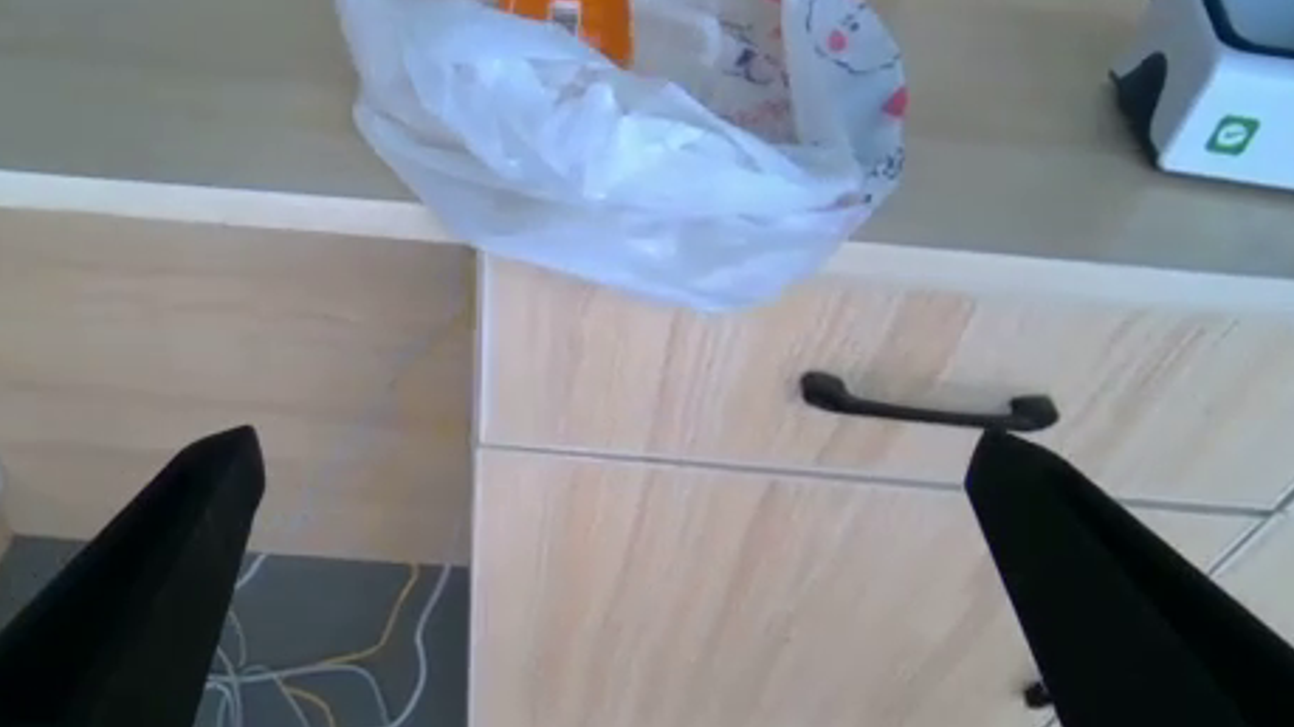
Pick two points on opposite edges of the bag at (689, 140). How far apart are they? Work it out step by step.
Actual span ≈ 23.8 cm
Opposite edges: (367, 140), (900, 140)
Apparent span = 900 - 367 = 533 px
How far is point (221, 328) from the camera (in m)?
1.06
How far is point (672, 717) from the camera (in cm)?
72.8
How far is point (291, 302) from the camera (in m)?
1.03
